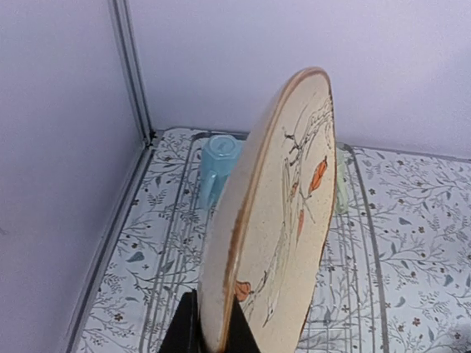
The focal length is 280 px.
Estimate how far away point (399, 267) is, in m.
0.419
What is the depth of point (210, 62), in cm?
57.9
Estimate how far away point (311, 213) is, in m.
0.198
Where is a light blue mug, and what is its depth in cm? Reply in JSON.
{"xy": [222, 150], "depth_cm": 46.0}
